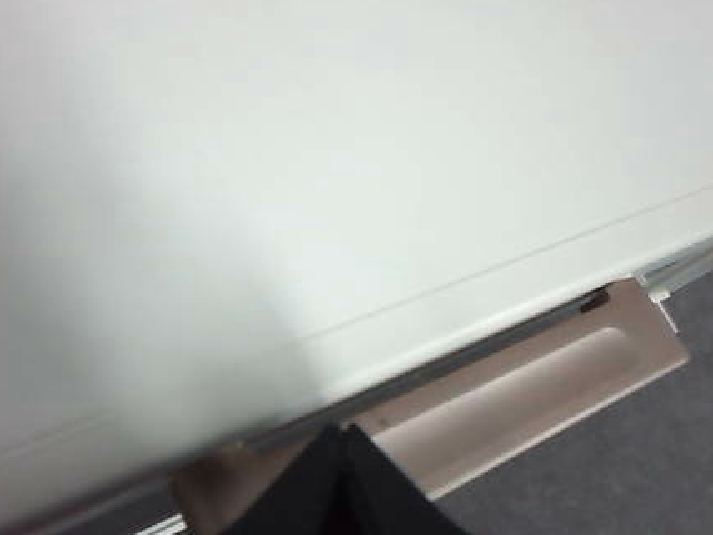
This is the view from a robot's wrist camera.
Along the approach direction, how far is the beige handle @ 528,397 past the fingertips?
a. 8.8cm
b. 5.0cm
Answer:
b
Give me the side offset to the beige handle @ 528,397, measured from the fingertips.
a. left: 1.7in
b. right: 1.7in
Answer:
b
